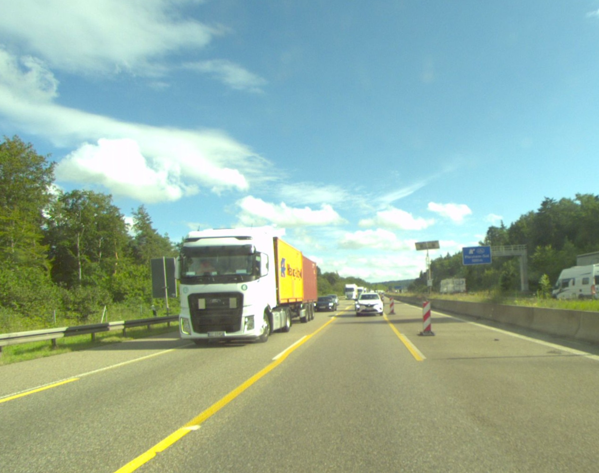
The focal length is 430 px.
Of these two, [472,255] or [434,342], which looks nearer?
[434,342]

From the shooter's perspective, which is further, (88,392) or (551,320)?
(551,320)

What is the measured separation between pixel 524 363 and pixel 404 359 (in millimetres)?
2723

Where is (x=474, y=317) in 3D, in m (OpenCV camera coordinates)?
(9.92, 4.52, 22.54)

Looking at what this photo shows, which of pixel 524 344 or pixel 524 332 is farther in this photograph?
pixel 524 332

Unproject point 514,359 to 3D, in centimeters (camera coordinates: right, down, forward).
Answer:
(498, 280, 898)

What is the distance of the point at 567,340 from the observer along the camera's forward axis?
37.7 ft

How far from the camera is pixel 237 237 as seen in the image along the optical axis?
14.0 m

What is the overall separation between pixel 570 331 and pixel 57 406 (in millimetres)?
12817

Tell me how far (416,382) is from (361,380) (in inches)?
41.9

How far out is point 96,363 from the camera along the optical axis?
40.0 ft

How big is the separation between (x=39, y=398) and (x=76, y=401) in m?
0.93

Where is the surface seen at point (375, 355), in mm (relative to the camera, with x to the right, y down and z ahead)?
(2024, 3114, 10764)

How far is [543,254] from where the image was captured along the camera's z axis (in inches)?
2471

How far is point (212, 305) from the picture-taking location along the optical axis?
1335 centimetres

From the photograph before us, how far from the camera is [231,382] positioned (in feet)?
27.4

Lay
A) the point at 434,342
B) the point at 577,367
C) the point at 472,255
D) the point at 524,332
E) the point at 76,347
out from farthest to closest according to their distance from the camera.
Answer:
the point at 472,255 → the point at 76,347 → the point at 524,332 → the point at 434,342 → the point at 577,367

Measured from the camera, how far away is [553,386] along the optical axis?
6.24 m

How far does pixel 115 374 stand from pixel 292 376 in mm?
4300

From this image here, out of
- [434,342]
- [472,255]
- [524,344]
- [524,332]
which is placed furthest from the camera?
[472,255]

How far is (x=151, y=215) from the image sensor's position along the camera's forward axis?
77.6 metres

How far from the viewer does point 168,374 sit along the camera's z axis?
9.60 meters

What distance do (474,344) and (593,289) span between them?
16.8m
